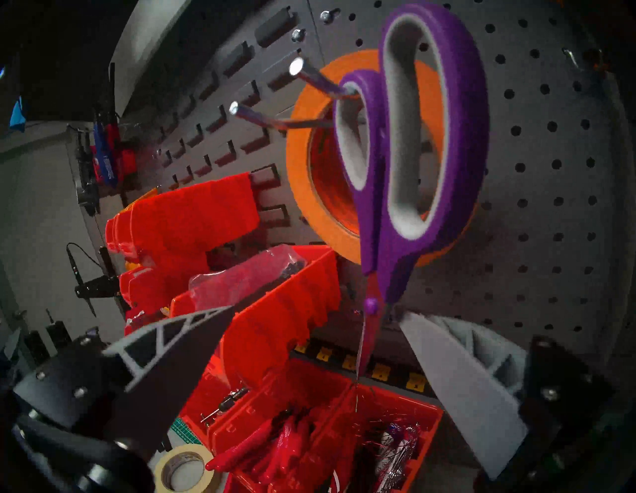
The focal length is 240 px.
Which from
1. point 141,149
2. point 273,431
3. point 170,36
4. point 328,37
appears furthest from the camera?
point 141,149

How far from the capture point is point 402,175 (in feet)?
0.23

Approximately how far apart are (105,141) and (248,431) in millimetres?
607

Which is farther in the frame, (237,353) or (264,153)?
(264,153)

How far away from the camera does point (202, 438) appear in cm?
27.8

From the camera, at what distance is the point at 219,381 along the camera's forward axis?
35.8 cm

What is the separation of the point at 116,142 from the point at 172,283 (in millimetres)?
344

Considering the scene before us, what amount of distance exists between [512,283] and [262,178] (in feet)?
0.92

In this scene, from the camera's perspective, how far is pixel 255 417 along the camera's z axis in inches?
10.86

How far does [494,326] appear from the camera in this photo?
0.620 feet

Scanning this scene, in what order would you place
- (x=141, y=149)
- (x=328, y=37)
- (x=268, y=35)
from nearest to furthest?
1. (x=328, y=37)
2. (x=268, y=35)
3. (x=141, y=149)

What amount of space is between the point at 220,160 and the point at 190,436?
50.7cm

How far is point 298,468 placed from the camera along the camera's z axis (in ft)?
0.64

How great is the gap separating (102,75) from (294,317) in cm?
96.4

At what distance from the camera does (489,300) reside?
0.612 ft

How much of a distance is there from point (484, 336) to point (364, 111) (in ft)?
0.64

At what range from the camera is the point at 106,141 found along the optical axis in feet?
1.45

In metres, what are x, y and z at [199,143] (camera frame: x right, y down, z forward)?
(-0.186, -0.165, 0.374)

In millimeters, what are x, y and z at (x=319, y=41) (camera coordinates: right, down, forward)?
(6, -189, 202)

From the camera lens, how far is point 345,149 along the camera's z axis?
0.10m

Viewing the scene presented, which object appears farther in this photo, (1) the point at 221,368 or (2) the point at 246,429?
(2) the point at 246,429

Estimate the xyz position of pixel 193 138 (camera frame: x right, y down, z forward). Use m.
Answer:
(-0.195, -0.173, 0.371)
